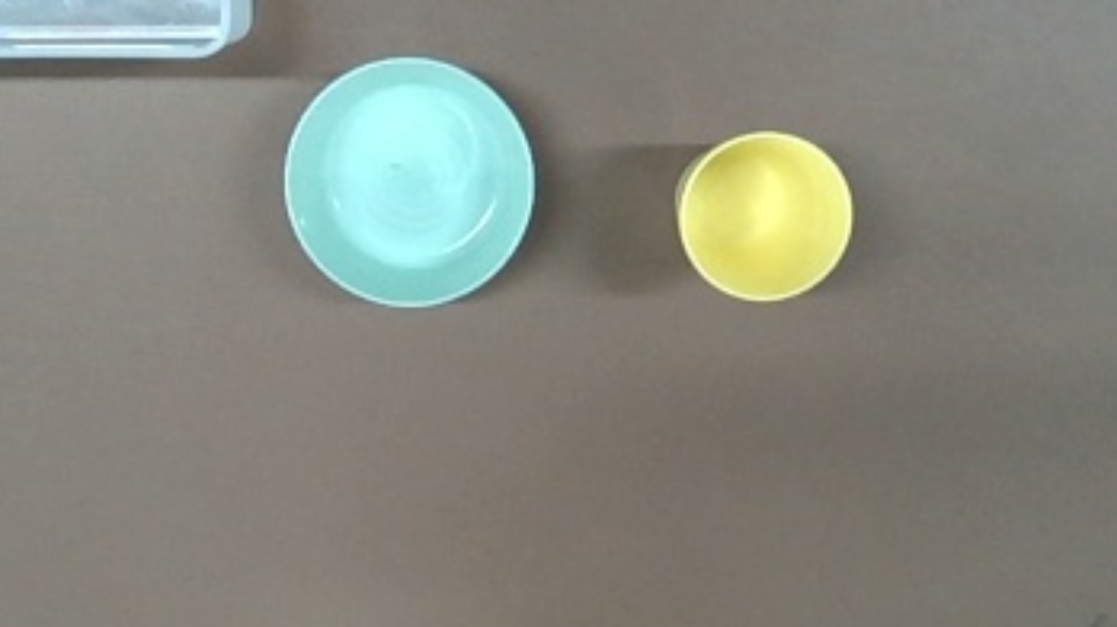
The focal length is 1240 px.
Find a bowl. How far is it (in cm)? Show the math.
Location: (414, 177)
Opposite edges: (283, 182), (536, 182)
Size in the image = 536 - 283 = 253 px
Real size ≈ 12.4 cm
Distance = focal length × real size / size in the image = 1240 × 12.4 / 253 = 60.8 cm
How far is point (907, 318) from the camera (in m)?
0.644
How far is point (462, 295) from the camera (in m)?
0.644
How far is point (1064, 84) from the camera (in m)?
0.625
